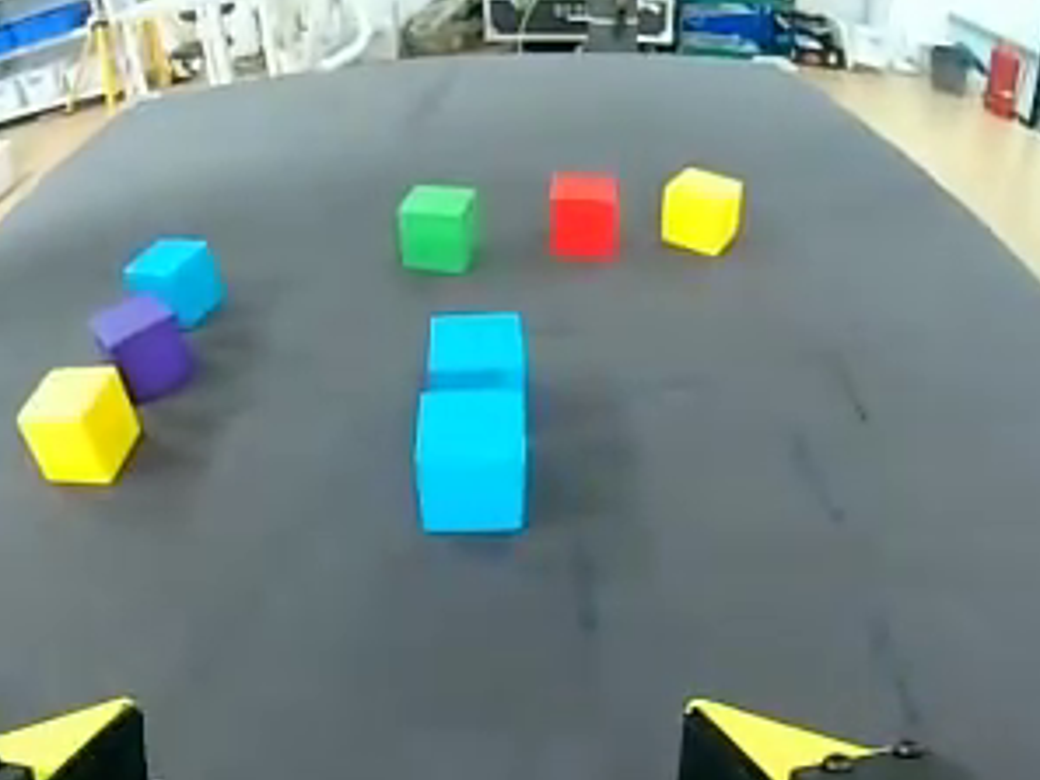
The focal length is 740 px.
| distance between the green cube at (435, 215) and the yellow cube at (78, 424) (millimeters) | 176 |
| required jaw opening for the blue cube at (467, 428) (millimeters) | 30 |
| which nearer the green cube at (435, 215) or the yellow cube at (78, 424) | yellow cube |
| camera-to-red cube at (583, 201) distance (millimeters) | 317 |
